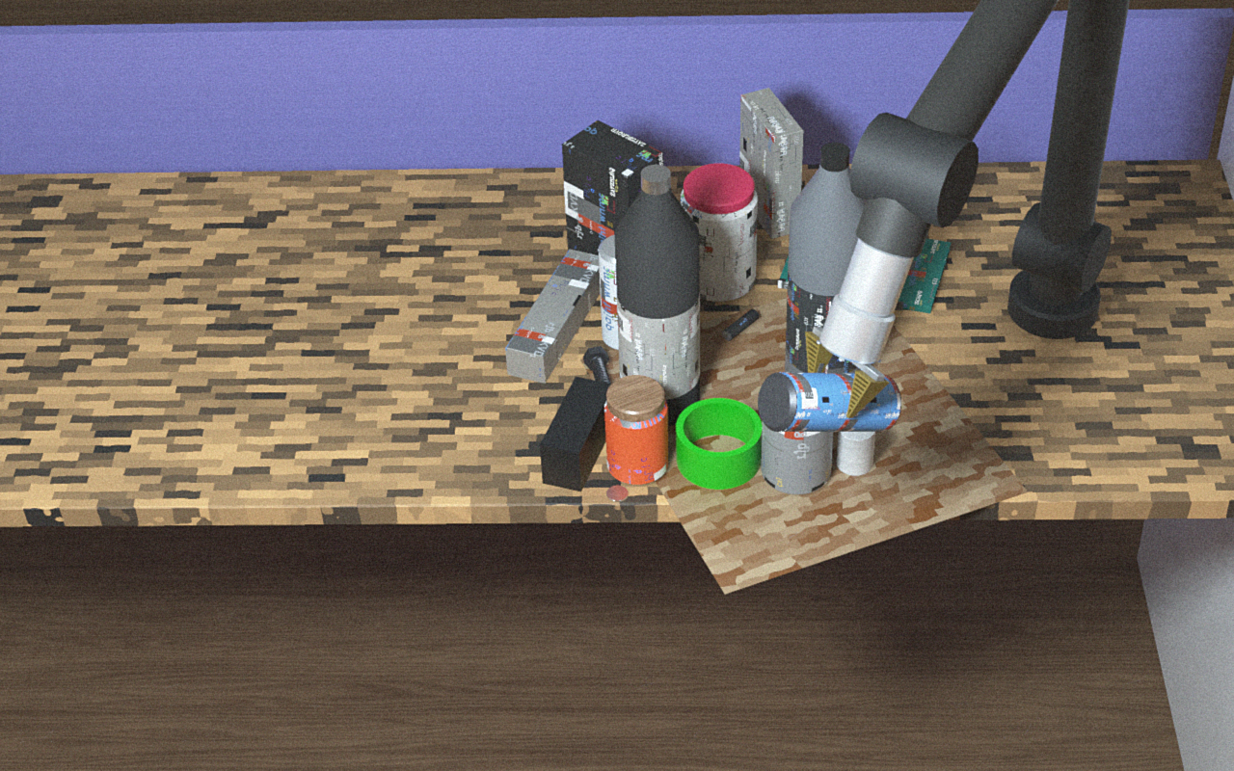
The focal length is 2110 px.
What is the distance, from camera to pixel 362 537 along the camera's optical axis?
126.97 inches

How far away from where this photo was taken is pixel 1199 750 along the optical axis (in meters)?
2.77

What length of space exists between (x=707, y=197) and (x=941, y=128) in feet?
1.92

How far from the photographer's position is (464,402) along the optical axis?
7.702 ft

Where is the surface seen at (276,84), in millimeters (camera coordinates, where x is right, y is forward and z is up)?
(-440, 2729, 389)

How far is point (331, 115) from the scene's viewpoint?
2.76m

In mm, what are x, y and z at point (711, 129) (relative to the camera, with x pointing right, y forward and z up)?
(124, 2765, 335)

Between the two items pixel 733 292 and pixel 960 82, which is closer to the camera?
pixel 960 82

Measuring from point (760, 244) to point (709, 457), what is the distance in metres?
0.42

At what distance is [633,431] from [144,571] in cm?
126.2

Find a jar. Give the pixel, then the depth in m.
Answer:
[636,430], 2.182 m

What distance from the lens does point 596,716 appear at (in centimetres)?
295.5

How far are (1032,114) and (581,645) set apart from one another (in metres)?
0.99

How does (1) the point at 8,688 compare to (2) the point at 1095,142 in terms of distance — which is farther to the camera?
(1) the point at 8,688

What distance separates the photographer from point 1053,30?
2.65m

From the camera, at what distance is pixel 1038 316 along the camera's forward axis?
2.38 meters

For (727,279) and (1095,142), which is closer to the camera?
(1095,142)

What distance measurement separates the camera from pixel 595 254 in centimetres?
246.8
